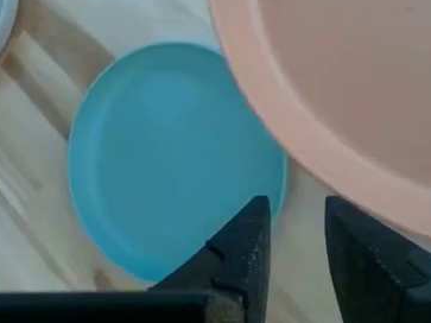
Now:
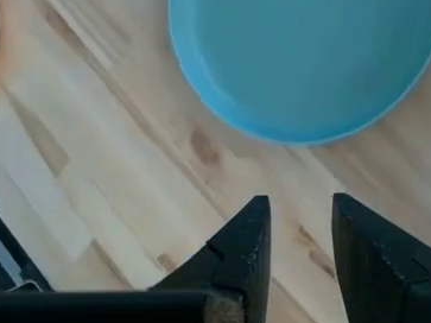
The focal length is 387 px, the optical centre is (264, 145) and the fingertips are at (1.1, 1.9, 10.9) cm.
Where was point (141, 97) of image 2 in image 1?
[49, 238]
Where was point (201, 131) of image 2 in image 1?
[104, 273]
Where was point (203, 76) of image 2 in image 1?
[101, 223]
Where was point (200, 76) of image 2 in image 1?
[98, 224]
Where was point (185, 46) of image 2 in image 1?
[83, 190]
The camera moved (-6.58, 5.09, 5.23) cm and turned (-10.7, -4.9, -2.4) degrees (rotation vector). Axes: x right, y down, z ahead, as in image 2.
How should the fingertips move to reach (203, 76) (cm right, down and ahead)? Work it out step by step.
In image 1: (101, 223)
Lens distortion: small
With the camera's turn undone = (101, 223) rotated by (10.7, 4.9, 2.4) degrees = (140, 143)
Disparity in y = 143 - 76 = 67 px
Pixels from centre = 143 - 145 = -2 px
Depth = (focal length × move down - pixels from centre × move ahead) / disparity = (387 × 5.09 - (-2) × 5.23) / 67 = (1969.83 - (-10.46)) / 67 = 1980.29 / 67 = 29.6 cm
Right of the camera = (x - centre x) × depth / focal length = (203 - 264) × 29.6 / 387 = -4.7 cm
Down from the camera = (y - centre y) × depth / focal length = (76 - 145) × 29.6 / 387 = -5.3 cm
From the fingertips = (right, down, depth) - fingertips = (-4.7, -5.3, 29.6) - (1.1, 1.9, 10.9) = (-5.8, -7.2, 18.7) cm
Between the fingers? no
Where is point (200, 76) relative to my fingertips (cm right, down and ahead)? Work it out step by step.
In image 1: (98, 224)
Lens distortion: small
With the camera's turn undone = (98, 224) rotated by (10.7, 4.9, 2.4) degrees = (137, 143)
Disparity in y = 143 - 76 = 67 px
Pixels from centre = 143 - 145 = -2 px
Depth = (focal length × move down - pixels from centre × move ahead) / disparity = (387 × 5.09 - (-2) × 5.23) / 67 = (1969.83 - (-10.46)) / 67 = 1980.29 / 67 = 29.6 cm
Right of the camera = (x - centre x) × depth / focal length = (200 - 264) × 29.6 / 387 = -4.9 cm
Down from the camera = (y - centre y) × depth / focal length = (76 - 145) × 29.6 / 387 = -5.3 cm
From the fingertips = (right, down, depth) - fingertips = (-4.9, -5.3, 29.6) - (1.1, 1.9, 10.9) = (-6.0, -7.2, 18.7) cm
Between the fingers? no
